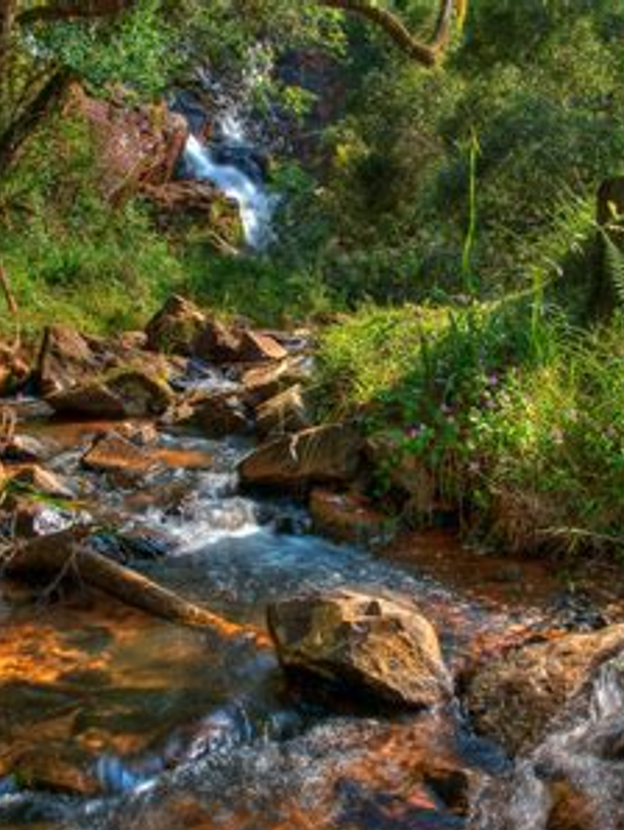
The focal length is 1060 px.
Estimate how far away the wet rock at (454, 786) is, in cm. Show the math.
Edge pixels: (421, 769), (475, 797)
True size ≈ 17.4 cm
Size in the image = √((475 − 421)² + (797 − 769)²) = 61 px
Depth = focal length × true size ÷ size in the image = 1060 × 17.4 ÷ 61 = 302.4 cm
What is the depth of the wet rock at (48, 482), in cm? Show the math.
Edge pixels: (13, 469), (77, 495)
True size ≈ 37.7 cm
Size in the image = √((77 − 13)² + (495 − 469)²) = 69 px
Depth = focal length × true size ÷ size in the image = 1060 × 37.7 ÷ 69 = 579.2 cm
